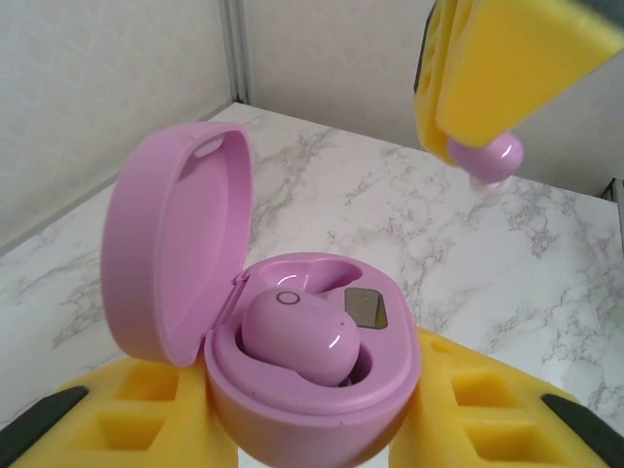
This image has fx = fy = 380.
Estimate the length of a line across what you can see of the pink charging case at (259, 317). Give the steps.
Real size ≈ 5.7 cm
Opposite edges: (121, 174), (383, 445)
Size in the image = √((383 - 121)² + (445 - 174)²) = 377 px
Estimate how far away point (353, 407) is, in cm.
5.5
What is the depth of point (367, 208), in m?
0.552
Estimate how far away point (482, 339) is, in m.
0.398
